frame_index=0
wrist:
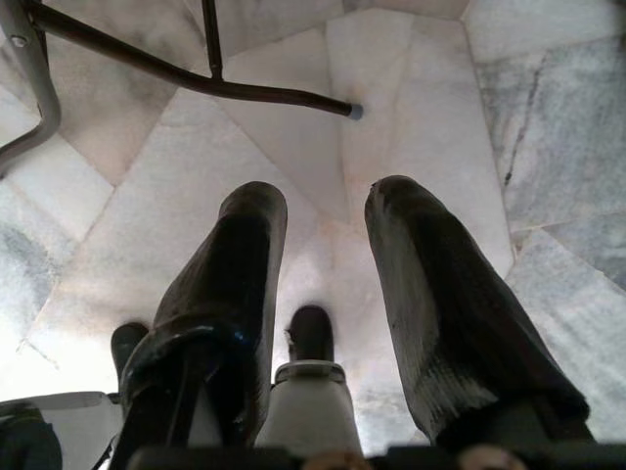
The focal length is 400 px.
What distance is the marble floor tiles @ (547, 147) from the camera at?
0.686 m from the camera.

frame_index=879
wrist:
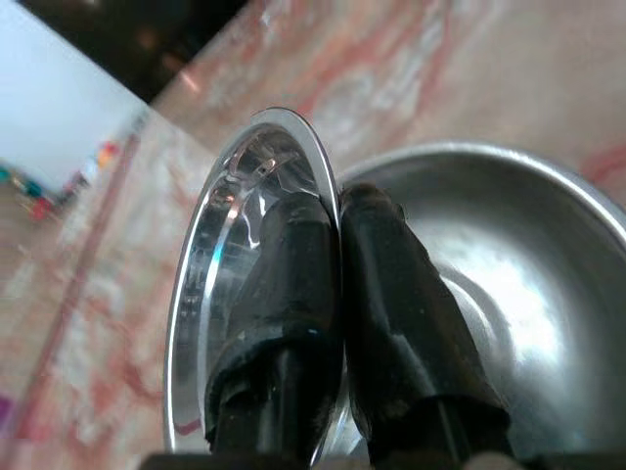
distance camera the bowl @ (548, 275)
0.136 m.

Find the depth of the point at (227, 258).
Somewhere near 0.195 m.

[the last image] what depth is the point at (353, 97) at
Depth: 0.313 m.

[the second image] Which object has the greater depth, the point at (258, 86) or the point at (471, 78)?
The point at (258, 86), by depth.

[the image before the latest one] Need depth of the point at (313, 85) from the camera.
That's 0.695 m.

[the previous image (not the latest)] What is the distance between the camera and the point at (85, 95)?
About 0.701 m from the camera.

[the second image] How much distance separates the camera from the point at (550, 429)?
0.121 m from the camera.

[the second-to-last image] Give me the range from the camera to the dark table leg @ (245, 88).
The dark table leg @ (245, 88) sits about 0.564 m away.

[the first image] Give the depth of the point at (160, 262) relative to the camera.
0.673 m.

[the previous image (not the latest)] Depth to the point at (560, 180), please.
The depth is 0.681 m.

